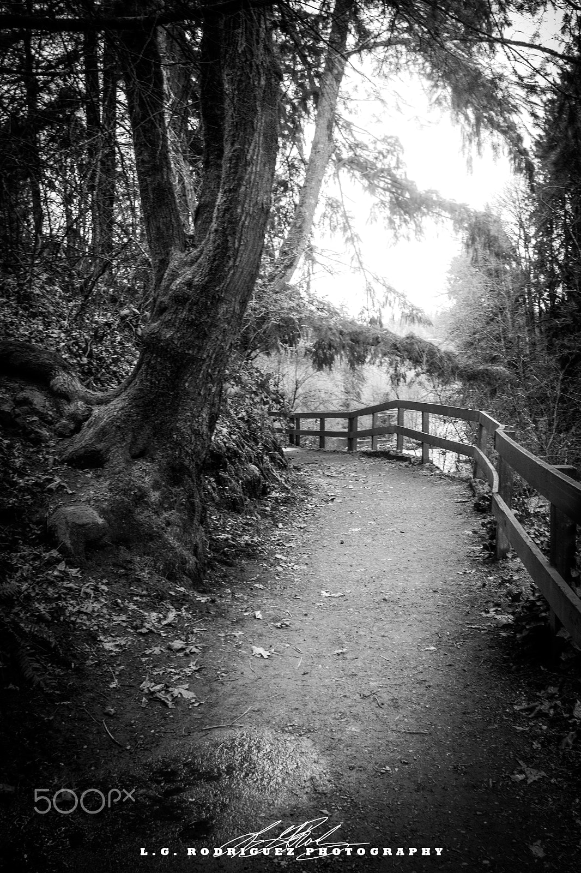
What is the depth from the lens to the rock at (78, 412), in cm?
536.7
